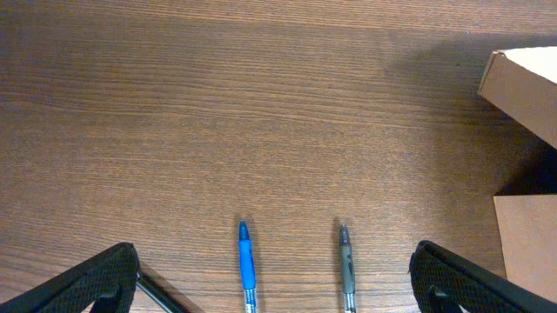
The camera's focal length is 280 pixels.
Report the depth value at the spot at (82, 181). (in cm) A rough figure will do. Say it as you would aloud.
twenty-seven centimetres
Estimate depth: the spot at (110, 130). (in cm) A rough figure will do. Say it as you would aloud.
twenty-eight centimetres
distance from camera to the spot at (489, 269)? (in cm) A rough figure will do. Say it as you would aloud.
twenty-five centimetres
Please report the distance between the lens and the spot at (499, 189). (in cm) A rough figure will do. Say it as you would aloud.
twenty-six centimetres
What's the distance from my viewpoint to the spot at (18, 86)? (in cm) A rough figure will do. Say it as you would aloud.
twenty-eight centimetres
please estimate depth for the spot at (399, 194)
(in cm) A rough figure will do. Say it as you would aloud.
twenty-six centimetres
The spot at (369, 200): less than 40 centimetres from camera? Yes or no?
yes
